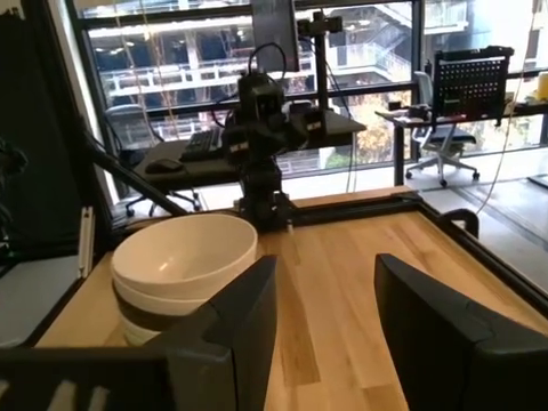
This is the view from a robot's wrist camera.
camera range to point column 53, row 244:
0.9 m
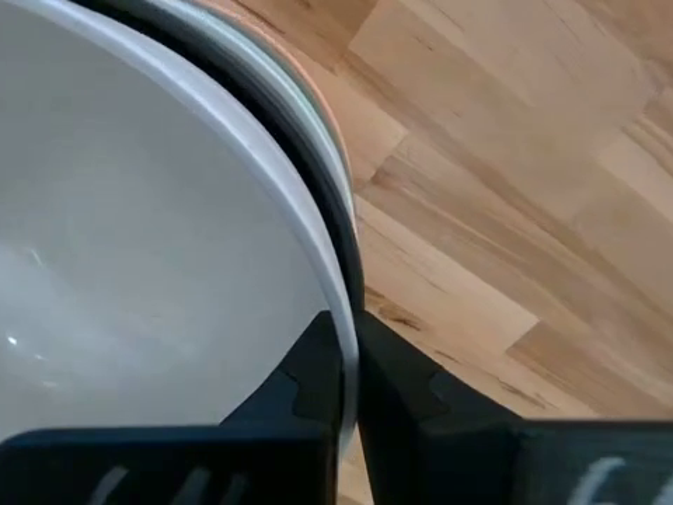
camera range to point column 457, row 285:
0.3 m
